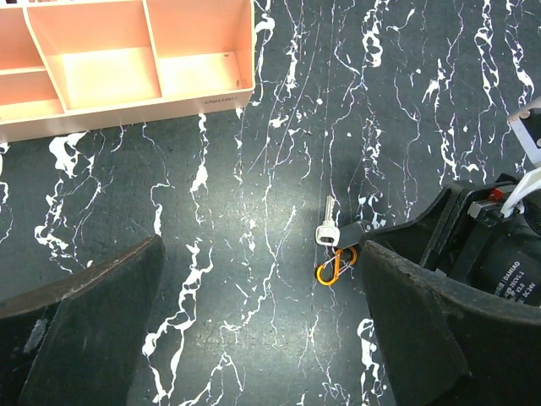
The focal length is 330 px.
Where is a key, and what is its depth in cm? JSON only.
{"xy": [327, 233], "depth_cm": 34.6}
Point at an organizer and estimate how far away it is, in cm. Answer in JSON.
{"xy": [87, 65], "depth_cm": 29.3}
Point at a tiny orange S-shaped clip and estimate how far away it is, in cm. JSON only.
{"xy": [339, 253], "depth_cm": 34.7}
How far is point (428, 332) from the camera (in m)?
0.087
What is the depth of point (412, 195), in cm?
37.6
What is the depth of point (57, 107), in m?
0.297
